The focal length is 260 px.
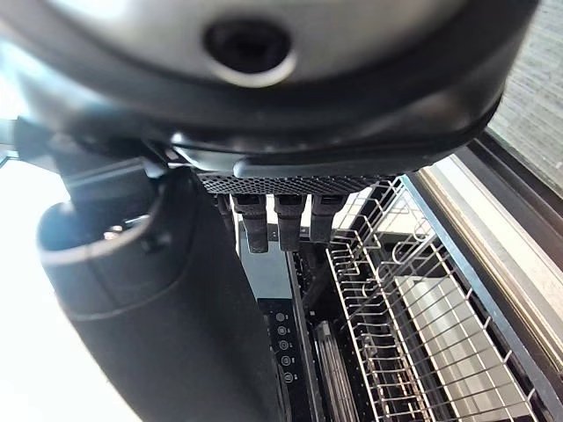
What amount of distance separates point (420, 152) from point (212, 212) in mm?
52

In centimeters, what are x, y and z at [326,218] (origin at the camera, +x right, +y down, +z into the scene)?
(2.7, -0.1, 15.8)

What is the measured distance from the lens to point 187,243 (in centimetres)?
5.7

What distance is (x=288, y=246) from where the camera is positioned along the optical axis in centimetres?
18.2

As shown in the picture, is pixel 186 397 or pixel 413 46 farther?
pixel 186 397

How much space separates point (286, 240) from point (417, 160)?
0.119 meters

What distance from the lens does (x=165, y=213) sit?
5.4 centimetres

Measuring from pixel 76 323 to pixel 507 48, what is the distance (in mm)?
99

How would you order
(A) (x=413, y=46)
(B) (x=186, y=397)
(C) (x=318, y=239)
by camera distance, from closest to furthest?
(A) (x=413, y=46) < (B) (x=186, y=397) < (C) (x=318, y=239)

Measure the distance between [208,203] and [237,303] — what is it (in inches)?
1.10

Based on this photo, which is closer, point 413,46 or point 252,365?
point 413,46

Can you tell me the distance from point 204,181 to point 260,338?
0.052 metres

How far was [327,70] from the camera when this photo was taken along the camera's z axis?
5.0 centimetres

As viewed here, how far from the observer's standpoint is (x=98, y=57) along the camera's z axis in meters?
0.042

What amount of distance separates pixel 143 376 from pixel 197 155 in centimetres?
5.2

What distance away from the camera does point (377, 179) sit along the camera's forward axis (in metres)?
0.086

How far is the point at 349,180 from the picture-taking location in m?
0.089

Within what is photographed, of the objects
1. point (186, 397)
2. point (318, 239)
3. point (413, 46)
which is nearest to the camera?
point (413, 46)

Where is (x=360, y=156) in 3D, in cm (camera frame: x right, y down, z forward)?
(1.9, -1.5, 6.5)

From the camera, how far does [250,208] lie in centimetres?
14.1

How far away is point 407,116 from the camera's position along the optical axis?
0.184 ft

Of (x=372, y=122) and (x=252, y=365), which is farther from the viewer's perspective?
(x=252, y=365)

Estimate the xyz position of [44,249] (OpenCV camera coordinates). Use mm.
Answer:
(-47, 6, 52)
